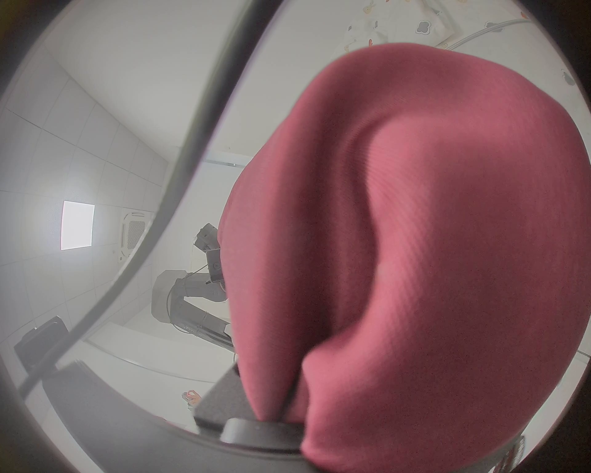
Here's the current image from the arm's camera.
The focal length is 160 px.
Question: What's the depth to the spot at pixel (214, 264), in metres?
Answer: 0.221

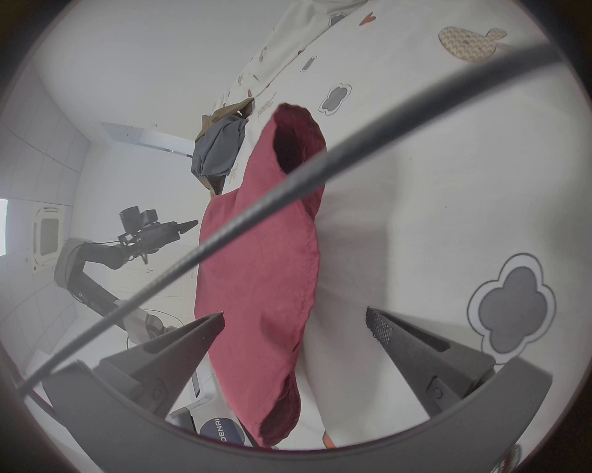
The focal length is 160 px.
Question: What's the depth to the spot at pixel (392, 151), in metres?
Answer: 0.087

